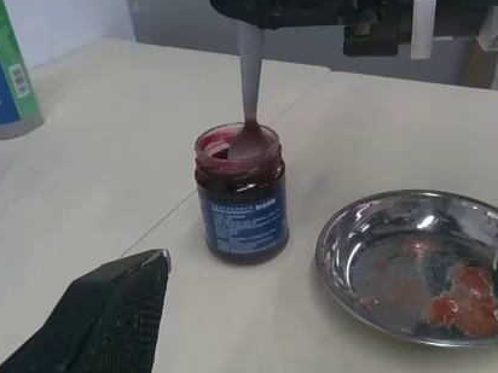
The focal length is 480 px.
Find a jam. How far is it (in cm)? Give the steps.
Position in the image: (242, 193)
Edges: (237, 123), (245, 263)
Size in the image = √((245 - 237)² + (263 - 123)²) = 140 px
Physical size ≈ 8.9 cm
Depth = focal length · physical size / size in the image = 480 · 8.9 / 140 = 30.5 cm
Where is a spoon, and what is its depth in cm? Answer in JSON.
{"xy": [250, 143], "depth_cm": 29.2}
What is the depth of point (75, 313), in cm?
6.9
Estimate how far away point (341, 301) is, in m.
0.256
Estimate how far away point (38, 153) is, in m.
0.451
